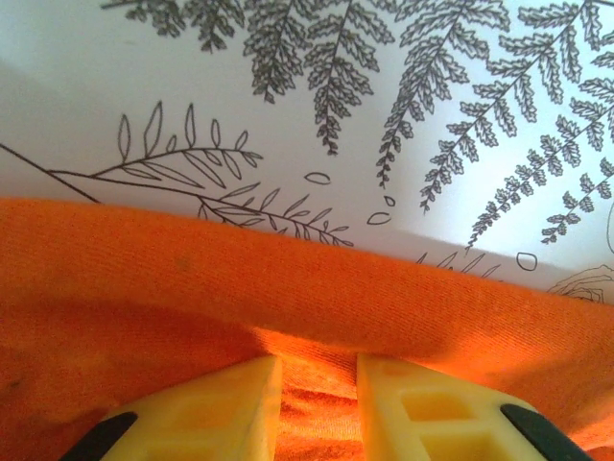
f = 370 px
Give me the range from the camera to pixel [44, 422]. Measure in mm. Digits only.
75
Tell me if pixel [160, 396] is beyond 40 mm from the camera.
yep
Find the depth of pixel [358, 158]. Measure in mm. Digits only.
71
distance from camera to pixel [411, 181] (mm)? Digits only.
76
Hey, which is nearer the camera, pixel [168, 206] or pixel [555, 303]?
pixel [168, 206]
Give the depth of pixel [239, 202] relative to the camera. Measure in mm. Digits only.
70
